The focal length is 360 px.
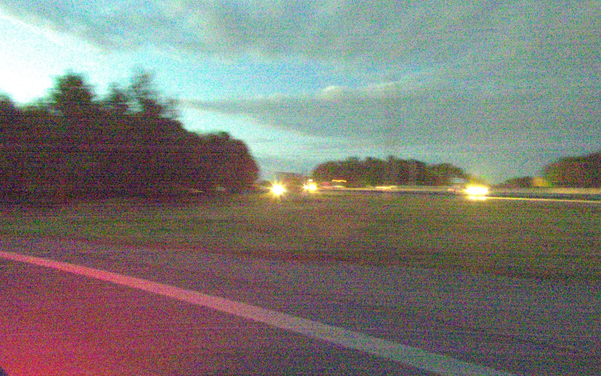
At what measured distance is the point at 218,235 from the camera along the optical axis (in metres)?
10.2

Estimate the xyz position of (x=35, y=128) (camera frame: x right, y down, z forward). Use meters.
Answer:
(-14.38, -3.15, 18.85)

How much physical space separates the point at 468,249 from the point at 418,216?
7.66 metres

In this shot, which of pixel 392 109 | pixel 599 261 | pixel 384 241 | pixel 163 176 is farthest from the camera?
pixel 392 109

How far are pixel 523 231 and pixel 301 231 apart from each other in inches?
224

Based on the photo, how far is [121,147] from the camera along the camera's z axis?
20.4 m

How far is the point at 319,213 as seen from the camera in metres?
15.9

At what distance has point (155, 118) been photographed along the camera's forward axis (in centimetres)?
2039

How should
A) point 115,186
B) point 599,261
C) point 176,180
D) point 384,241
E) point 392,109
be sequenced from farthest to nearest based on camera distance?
1. point 392,109
2. point 176,180
3. point 115,186
4. point 384,241
5. point 599,261

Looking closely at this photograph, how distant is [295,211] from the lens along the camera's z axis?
16743mm

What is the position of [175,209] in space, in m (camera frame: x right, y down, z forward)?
(-7.05, 1.16, 20.10)

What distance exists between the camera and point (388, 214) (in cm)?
1559

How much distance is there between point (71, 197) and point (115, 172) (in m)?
2.40

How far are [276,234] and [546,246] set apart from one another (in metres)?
6.38

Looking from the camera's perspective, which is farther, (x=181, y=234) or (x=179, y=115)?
(x=179, y=115)

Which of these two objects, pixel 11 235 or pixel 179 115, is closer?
pixel 11 235

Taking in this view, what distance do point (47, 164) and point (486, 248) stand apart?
66.3 feet

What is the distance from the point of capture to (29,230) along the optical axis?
11400 millimetres

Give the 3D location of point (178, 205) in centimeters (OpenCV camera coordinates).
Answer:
(-754, 104, 2195)

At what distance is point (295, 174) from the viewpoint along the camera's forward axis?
2842 centimetres

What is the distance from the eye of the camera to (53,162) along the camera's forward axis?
18.6 m

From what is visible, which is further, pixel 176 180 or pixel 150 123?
pixel 176 180

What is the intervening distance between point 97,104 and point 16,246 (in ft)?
60.0
